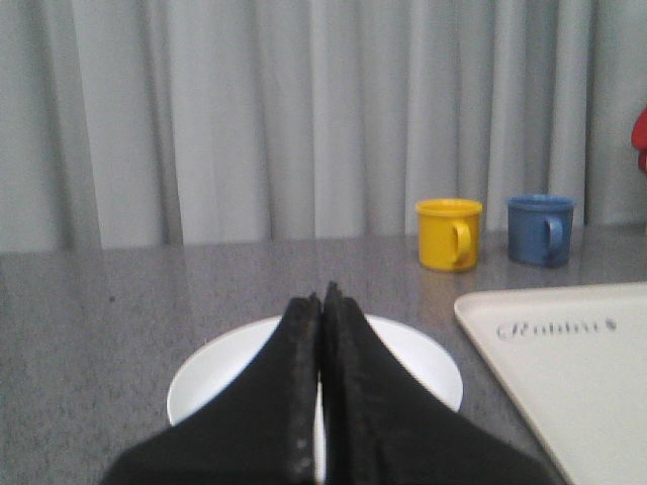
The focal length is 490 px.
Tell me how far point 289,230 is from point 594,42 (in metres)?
0.528

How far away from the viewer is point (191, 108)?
712mm

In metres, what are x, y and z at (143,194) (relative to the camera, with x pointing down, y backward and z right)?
(-0.038, -0.739, -0.269)

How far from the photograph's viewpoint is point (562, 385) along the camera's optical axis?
33.0 centimetres

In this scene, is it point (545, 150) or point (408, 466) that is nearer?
point (408, 466)

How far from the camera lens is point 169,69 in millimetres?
704

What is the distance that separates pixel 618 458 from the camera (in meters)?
0.263

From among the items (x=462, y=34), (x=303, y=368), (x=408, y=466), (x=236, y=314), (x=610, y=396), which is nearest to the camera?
(x=408, y=466)

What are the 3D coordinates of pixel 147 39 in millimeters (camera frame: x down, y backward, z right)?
(-256, -710, -252)

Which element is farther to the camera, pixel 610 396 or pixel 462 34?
pixel 462 34

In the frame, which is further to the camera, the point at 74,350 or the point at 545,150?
the point at 545,150

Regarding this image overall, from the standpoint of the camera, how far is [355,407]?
7.5cm

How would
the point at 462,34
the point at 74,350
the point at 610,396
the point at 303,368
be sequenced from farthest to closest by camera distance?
1. the point at 462,34
2. the point at 74,350
3. the point at 610,396
4. the point at 303,368

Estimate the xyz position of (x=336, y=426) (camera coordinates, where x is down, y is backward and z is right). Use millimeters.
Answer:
(36, -87, 2)

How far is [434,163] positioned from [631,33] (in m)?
0.334

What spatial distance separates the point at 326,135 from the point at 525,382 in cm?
47.4

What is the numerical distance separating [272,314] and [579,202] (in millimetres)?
536

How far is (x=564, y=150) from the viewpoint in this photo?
74.3 cm

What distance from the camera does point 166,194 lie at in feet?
2.492

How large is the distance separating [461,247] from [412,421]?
0.510 m

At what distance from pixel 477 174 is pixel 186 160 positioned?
1.446ft

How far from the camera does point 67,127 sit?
28.58 inches

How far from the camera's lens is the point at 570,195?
0.755m
